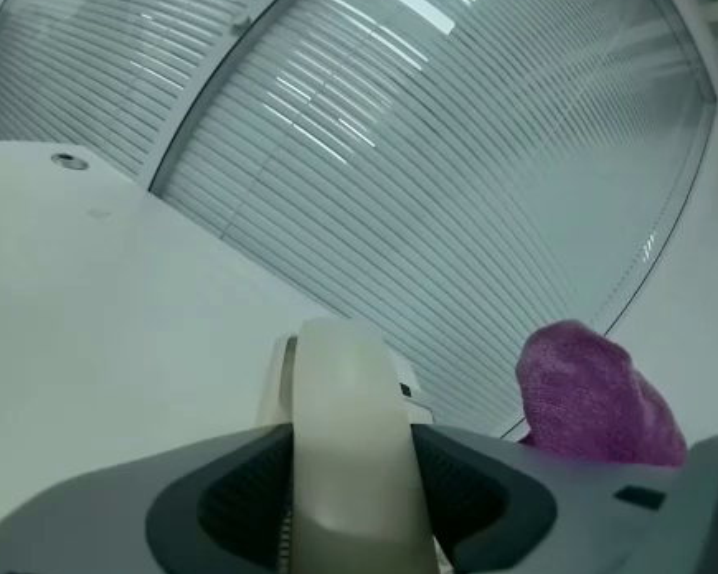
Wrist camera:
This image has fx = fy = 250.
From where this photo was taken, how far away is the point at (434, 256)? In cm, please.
The point at (434, 256) sits about 47.1 cm away.

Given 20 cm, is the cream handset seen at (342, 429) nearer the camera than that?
yes

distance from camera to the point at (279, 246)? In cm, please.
44.5 cm from the camera.

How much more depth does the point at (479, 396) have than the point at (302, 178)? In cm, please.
Around 19.3 cm deeper.

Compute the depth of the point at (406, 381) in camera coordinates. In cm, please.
Close to 43.9 cm.

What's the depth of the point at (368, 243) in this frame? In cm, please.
45.5 cm or so.

